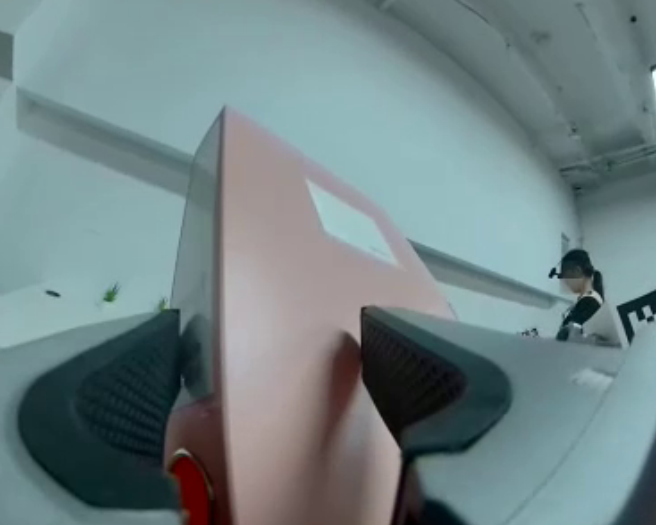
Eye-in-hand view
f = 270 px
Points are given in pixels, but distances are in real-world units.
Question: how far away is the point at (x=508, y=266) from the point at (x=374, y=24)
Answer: 2.225 metres

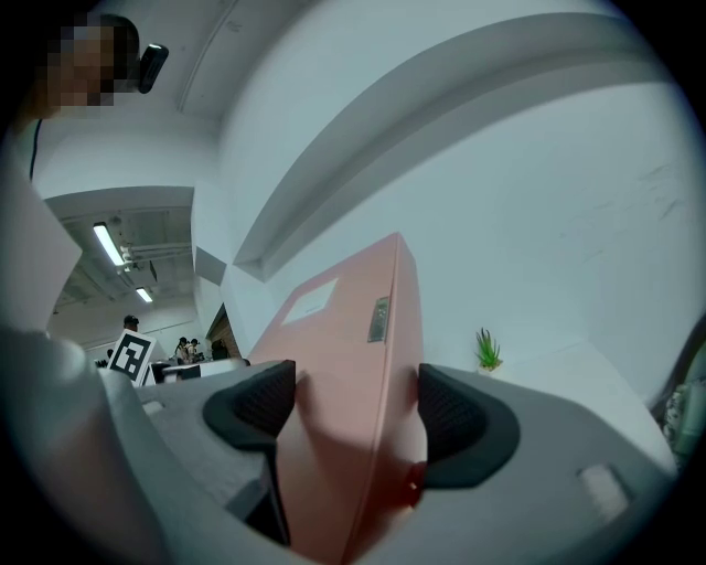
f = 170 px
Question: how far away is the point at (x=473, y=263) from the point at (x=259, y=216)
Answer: 0.732 metres

